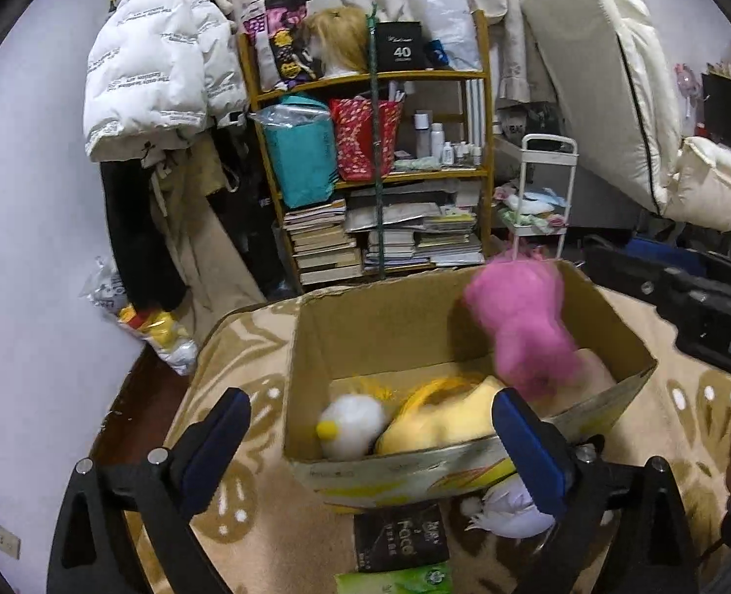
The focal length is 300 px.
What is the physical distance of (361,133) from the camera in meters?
0.77

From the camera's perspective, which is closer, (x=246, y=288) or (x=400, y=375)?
(x=400, y=375)

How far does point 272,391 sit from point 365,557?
206 millimetres

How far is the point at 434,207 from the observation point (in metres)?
0.97

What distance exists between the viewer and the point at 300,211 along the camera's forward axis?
0.89 m

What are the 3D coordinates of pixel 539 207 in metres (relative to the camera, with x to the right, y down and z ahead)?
(0.522, -0.274, 0.780)

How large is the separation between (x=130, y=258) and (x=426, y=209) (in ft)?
3.00

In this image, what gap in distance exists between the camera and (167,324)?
80.7cm

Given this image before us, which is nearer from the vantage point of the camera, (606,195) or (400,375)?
(400,375)

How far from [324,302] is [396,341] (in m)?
0.08

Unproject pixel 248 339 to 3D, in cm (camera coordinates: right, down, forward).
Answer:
(-16.2, 5.8, 39.5)

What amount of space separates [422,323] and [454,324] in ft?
0.10

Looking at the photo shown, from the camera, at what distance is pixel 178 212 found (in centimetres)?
71.7

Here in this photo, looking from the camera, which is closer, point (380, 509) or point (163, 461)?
point (163, 461)

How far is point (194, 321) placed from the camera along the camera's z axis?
880 mm

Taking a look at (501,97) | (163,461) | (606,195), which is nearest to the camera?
(163,461)

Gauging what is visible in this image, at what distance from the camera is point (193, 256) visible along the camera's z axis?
2.703 feet

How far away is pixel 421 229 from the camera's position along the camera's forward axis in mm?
975

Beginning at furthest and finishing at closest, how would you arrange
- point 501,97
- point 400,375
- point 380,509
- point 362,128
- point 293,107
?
point 501,97 > point 362,128 > point 293,107 > point 400,375 > point 380,509

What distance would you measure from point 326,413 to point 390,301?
0.342 ft

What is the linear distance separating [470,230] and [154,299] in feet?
3.48

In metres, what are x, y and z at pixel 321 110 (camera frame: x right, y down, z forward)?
(-0.123, -0.509, 0.713)

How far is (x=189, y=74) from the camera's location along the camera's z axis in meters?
0.42
